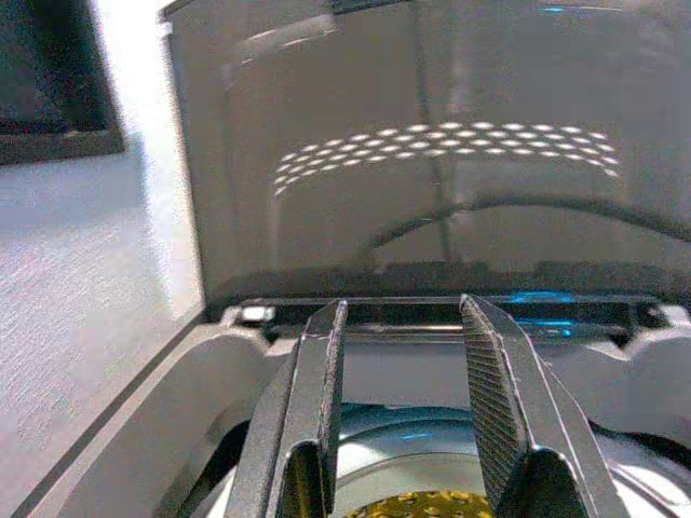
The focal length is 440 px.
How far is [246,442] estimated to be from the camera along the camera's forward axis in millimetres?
71

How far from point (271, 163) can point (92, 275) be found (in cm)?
25.8

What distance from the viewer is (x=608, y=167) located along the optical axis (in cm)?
33.8

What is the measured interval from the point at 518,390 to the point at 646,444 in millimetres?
382

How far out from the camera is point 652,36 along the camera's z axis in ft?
1.017

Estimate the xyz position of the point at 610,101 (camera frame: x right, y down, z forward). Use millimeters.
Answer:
(194, -115, 325)

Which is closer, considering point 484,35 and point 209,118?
point 484,35

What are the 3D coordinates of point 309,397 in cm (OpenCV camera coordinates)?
(-0.7, 2.4, 7.5)

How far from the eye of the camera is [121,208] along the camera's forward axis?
52.8 centimetres

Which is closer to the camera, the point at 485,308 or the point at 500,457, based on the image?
the point at 500,457

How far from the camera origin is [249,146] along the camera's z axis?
0.390 m

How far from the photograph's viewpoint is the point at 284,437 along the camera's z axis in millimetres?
69

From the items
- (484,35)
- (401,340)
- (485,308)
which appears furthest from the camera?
(401,340)

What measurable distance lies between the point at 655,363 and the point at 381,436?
0.241 meters

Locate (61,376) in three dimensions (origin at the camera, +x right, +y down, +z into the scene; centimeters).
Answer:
(-29.3, 12.1, 44.6)

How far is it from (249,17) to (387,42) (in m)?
0.118

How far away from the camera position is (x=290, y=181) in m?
0.392

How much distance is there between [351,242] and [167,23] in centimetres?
24.8

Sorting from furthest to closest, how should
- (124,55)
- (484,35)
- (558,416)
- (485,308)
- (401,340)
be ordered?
(124,55), (401,340), (484,35), (485,308), (558,416)

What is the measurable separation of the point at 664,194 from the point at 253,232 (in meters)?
0.340

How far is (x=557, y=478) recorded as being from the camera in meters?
0.066

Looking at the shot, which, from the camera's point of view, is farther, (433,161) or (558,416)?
(433,161)

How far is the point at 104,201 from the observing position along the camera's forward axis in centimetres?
50.0
